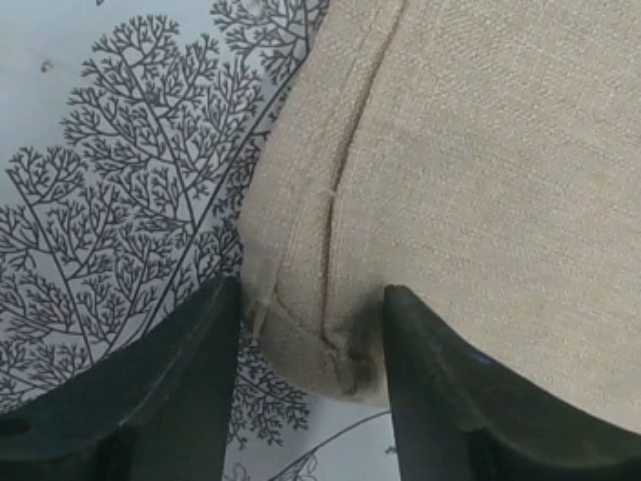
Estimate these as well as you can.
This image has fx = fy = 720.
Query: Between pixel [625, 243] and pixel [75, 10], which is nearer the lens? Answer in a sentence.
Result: Pixel [75, 10] is nearer the lens.
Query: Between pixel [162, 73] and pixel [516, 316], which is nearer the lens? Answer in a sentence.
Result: Pixel [162, 73] is nearer the lens.
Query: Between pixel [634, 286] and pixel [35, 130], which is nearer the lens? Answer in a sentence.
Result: Pixel [35, 130] is nearer the lens.
